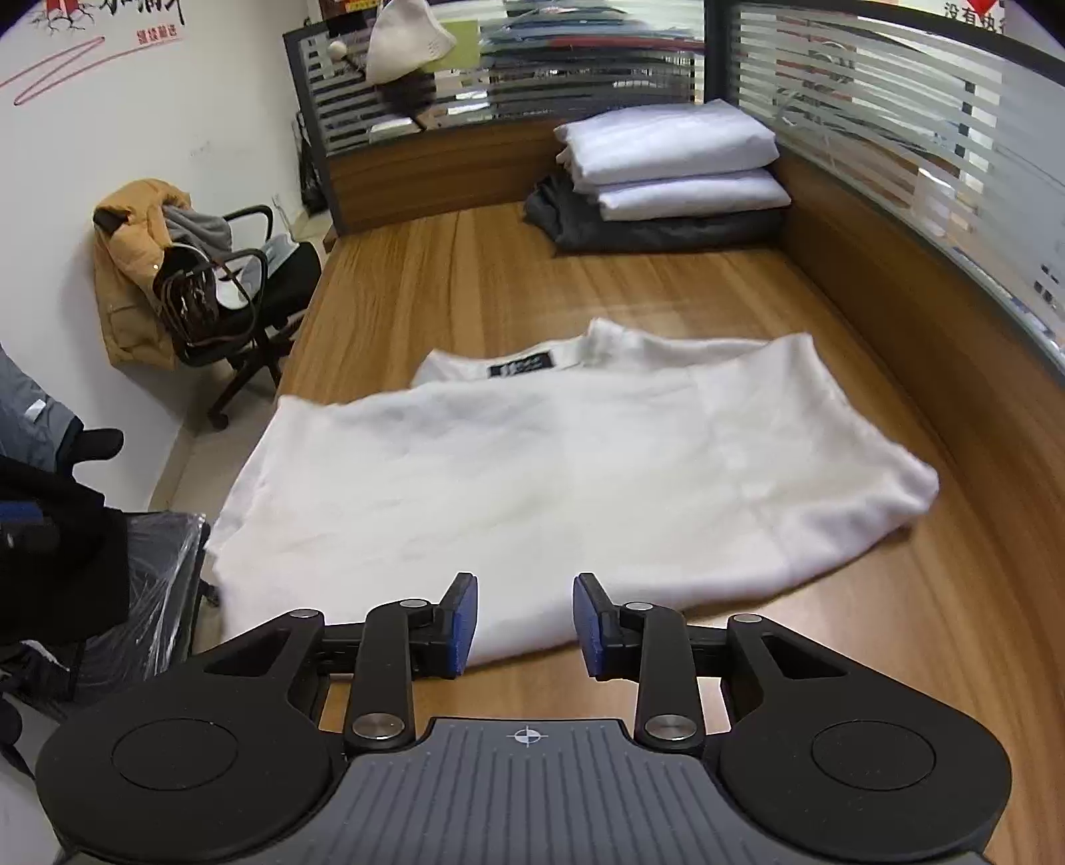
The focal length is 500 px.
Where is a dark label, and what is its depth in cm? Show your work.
Location: (538, 361)
Endpoints: (489, 372), (551, 359)
Size in pixels = √((551 - 489)² + (372 - 359)²) = 63 px
Physical size ≈ 5.5 cm
Depth = focal length · physical size / size in pixels = 500 · 5.5 / 63 = 43.7 cm
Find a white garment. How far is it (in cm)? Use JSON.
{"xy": [733, 478], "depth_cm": 33.1}
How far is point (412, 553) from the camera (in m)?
0.31
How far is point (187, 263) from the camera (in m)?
1.06
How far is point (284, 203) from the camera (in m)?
2.43
